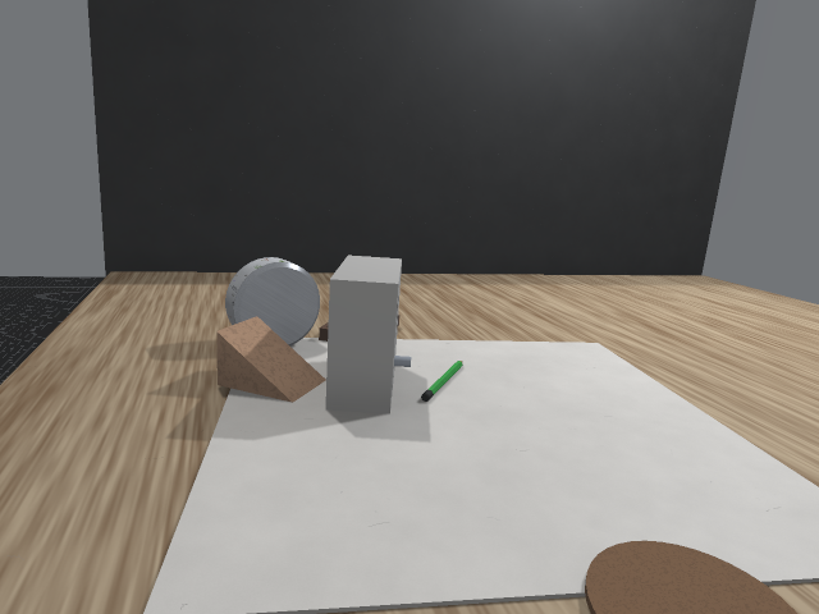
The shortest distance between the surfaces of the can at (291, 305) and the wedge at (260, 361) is 30 millimeters.
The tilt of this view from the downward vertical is 76°.
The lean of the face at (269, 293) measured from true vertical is 0°.
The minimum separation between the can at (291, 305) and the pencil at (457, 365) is 143 millimeters.
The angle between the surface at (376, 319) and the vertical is 0°.
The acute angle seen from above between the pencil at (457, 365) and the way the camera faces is 21°.
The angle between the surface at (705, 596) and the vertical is 90°.
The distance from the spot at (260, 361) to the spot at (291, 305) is 103 millimeters.
